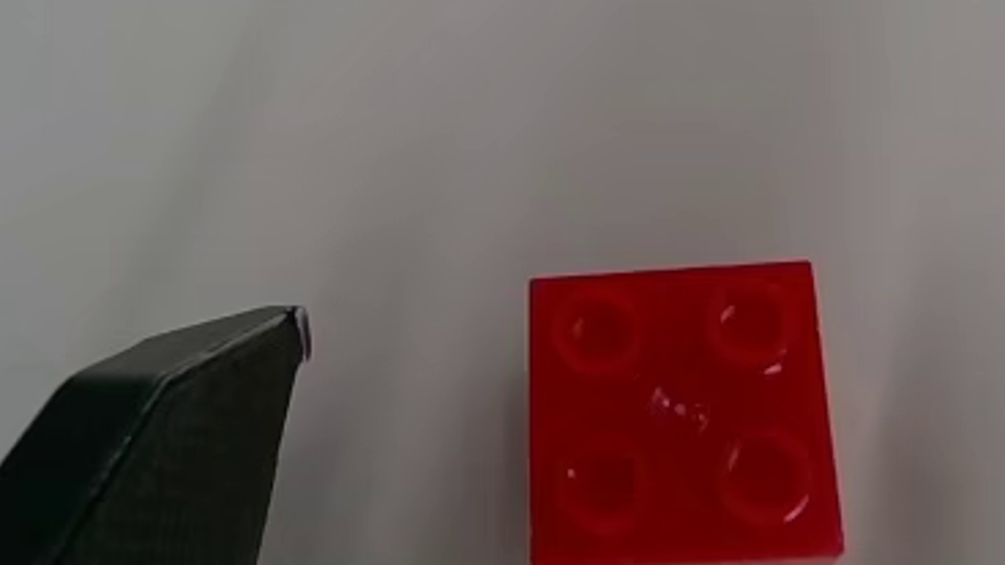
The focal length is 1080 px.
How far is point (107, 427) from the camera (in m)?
0.07
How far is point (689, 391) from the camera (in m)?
0.10
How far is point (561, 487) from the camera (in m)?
0.10
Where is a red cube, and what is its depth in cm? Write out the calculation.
Position in the image: (684, 427)
Edges: (531, 439), (828, 420)
Size in the image = sqrt((828 - 531)^2 + (439 - 420)^2) = 298 px
Physical size ≈ 2.7 cm
Distance = focal length * physical size / size in the image = 1080 * 2.7 / 298 = 9.8 cm
